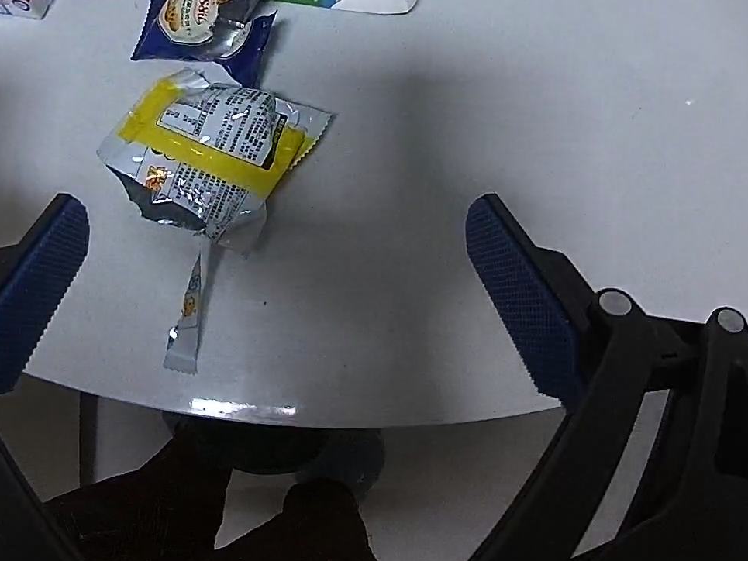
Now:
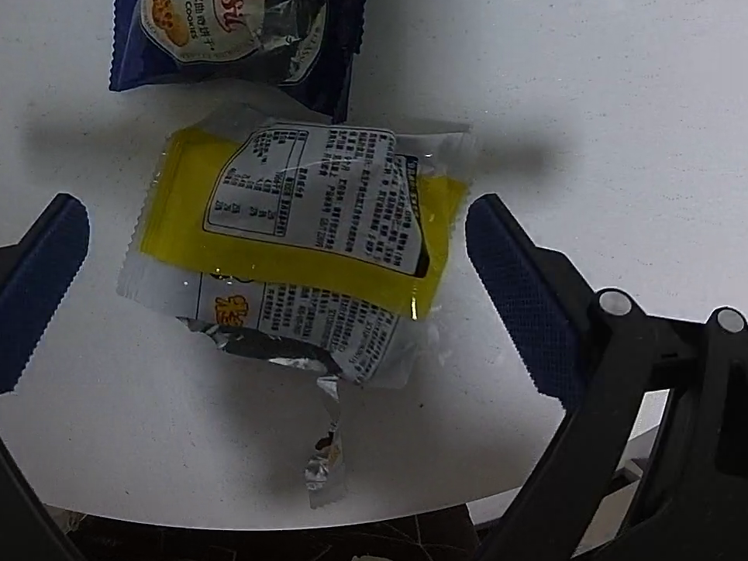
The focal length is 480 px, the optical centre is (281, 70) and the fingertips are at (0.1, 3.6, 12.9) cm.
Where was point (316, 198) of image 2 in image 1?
[220, 116]
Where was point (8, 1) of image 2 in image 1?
[85, 1]
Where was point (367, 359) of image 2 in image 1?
[224, 222]
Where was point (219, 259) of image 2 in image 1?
[159, 142]
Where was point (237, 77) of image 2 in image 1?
[202, 60]
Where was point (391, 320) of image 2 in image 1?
[243, 195]
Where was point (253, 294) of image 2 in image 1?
[171, 168]
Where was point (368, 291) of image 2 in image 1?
[235, 176]
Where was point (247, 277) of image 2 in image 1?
[171, 156]
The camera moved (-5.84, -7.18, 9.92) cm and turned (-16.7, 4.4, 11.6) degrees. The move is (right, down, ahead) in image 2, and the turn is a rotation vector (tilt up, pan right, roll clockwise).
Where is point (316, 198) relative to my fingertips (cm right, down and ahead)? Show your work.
Match in image 1: (220, 116)
Lens distortion: small
With the camera's turn undone = (220, 116) rotated by (16.7, -4.4, -11.6) degrees = (178, -9)
Shift in y = -9 − 198 = -207 px
Pixels from centre = -9 − 70 = -79 px
Depth = (focal length × move down − pixels from centre × move ahead) ÷ shift = (480 × (-7.18) − (-79) × 9.92) ÷ (-207) = (-3446.4 − (-783.68)) ÷ (-207) = -2662.72 ÷ (-207) = 12.9 cm
Right of the camera ≈ 1.0 cm
Down from the camera ≈ 3.6 cm
From the fingertips = (right, down, depth) − fingertips = (1.0, 3.6, 12.9) − (0.1, 3.6, 12.9) = (0.9, 0.0, 0.0) cm
Between the fingers? yes
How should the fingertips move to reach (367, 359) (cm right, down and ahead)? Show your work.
Match in image 1: (224, 222)
Lens distortion: too large to triangulate
Depth by eye ≈ 11.9 cm
Right of the camera ≈ 2.5 cm
Down from the camera ≈ 8.4 cm
From the fingertips = (right, down, depth) − fingertips = (2.5, 8.4, 11.9) − (0.1, 3.6, 12.9) = (2.4, 4.8, -1.0) cm
Between the fingers? no
